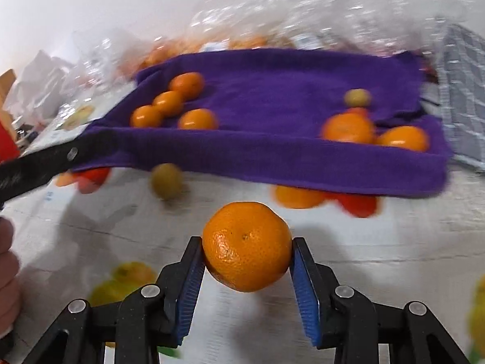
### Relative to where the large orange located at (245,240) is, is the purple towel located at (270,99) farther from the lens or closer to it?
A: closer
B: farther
B

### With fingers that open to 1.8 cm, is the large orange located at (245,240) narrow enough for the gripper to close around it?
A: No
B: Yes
A

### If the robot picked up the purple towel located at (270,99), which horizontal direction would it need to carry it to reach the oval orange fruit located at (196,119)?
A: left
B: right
A

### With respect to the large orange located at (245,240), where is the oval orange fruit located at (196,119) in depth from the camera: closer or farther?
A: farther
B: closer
A

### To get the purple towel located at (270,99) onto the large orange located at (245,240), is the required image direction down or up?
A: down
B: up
A

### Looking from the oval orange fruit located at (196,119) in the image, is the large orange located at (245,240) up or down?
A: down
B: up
A

